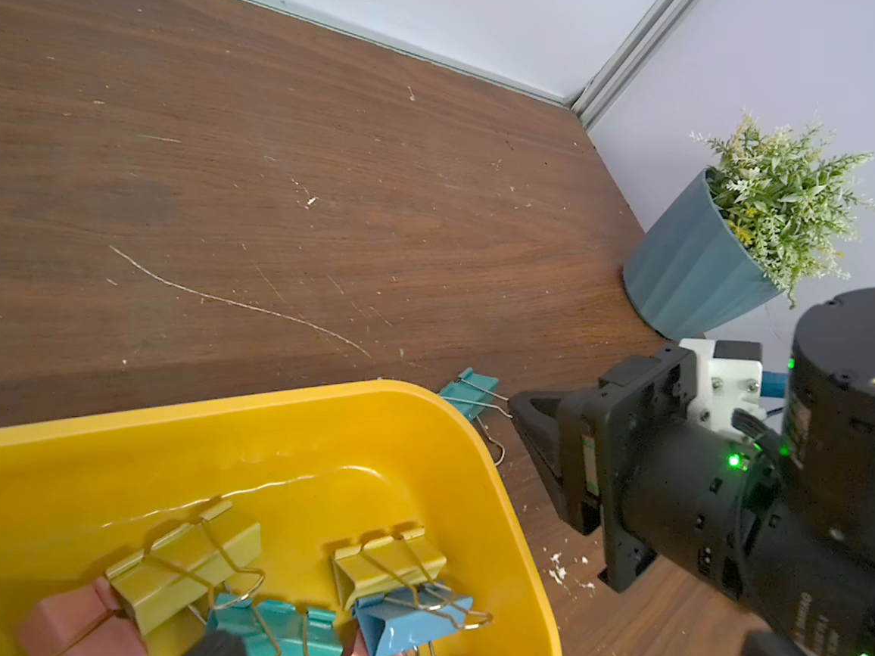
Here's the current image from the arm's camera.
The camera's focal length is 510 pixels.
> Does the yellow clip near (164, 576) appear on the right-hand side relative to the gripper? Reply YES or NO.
NO
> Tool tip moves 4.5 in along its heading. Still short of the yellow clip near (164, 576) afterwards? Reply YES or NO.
NO
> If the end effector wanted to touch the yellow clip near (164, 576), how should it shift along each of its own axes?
5.0 in left; 3.0 in down; 3.1 in forward
